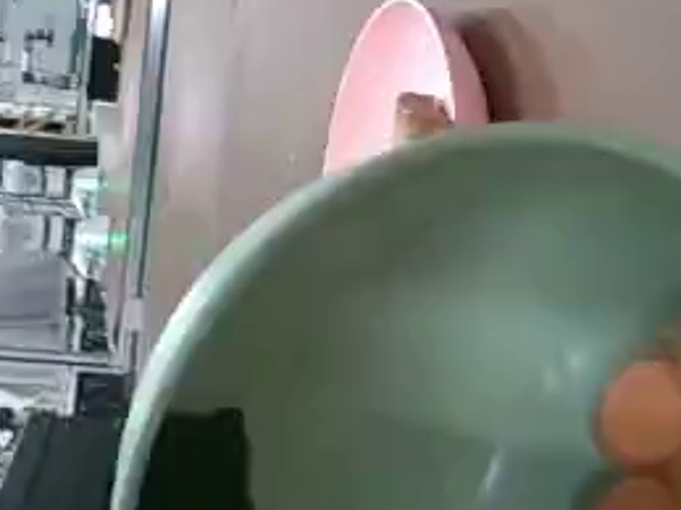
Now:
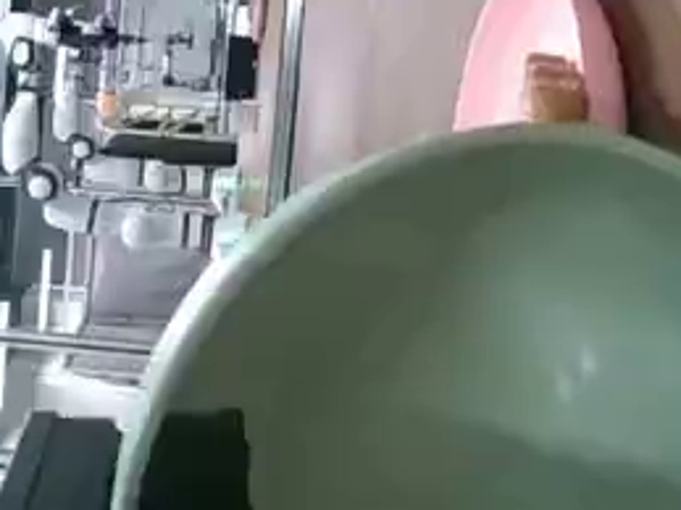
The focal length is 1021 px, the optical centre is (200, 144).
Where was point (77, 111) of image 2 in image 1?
out of view
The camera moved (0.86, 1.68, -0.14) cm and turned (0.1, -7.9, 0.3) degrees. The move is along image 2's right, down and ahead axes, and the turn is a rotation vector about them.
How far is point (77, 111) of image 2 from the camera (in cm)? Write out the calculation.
Match in image 1: out of view, so can't triangulate
Depth by eye: about 388.4 cm
